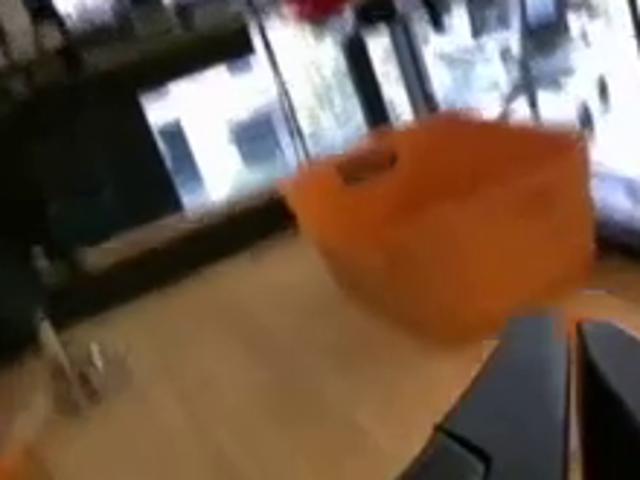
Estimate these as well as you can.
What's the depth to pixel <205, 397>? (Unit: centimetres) 57.8 centimetres
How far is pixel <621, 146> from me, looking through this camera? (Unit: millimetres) 3232 millimetres
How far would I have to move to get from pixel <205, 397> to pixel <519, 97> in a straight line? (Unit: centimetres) 336.0 centimetres
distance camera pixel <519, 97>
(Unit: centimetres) 375.2 centimetres
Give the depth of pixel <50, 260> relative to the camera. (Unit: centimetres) 86.0 centimetres
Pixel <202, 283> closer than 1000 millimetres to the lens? yes
